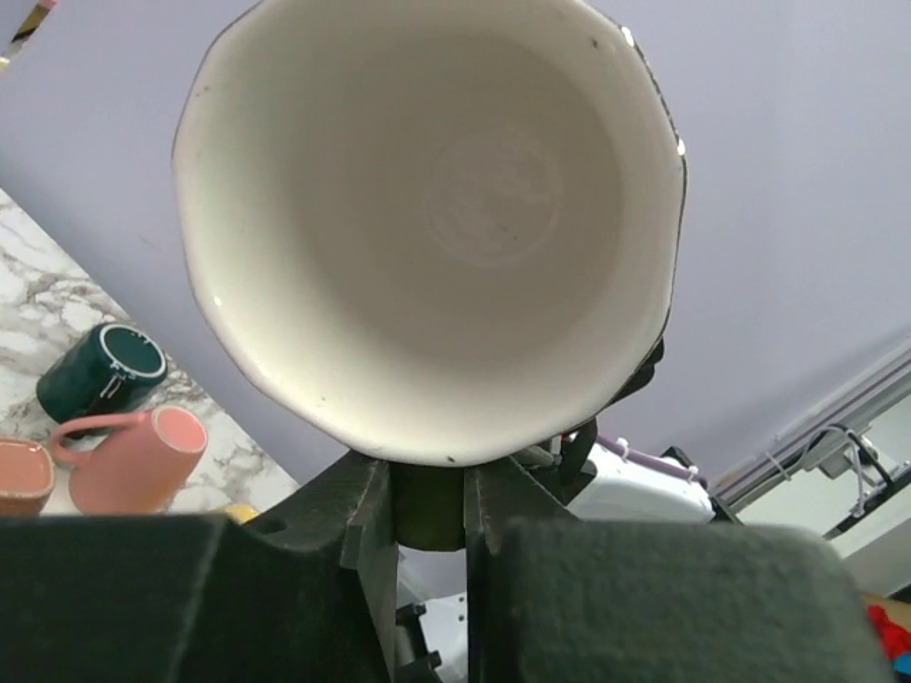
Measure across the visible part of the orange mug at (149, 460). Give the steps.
Real size ≈ 11.6 cm
Opposite edges: (73, 471), (202, 453)
Apparent size = √((202 - 73)² + (471 - 453)²) = 130 px
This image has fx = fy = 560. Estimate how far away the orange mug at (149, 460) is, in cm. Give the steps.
Distance from the camera = focal length × real size / apparent size = 560 × 11.6 / 130 = 50.0 cm
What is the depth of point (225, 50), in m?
0.10
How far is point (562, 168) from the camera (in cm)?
11.8
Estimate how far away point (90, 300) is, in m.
0.69
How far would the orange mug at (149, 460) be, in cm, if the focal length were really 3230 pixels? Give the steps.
Distance from the camera = focal length × real size / apparent size = 3230 × 11.6 / 130 = 288.2 cm
